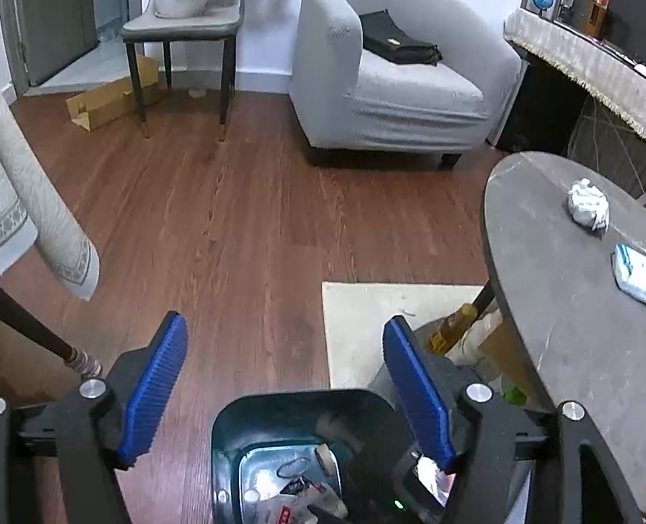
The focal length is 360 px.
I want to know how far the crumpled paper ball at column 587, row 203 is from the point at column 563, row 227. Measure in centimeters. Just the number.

4.4

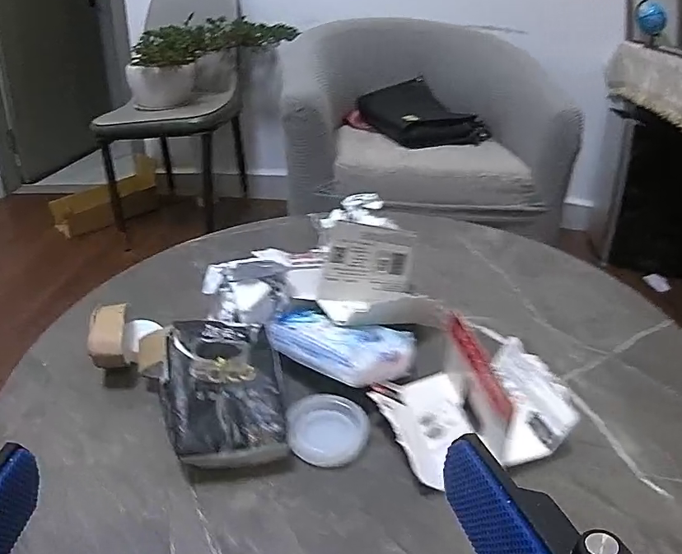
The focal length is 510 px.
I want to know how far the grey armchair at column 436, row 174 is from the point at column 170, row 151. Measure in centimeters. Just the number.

116.9

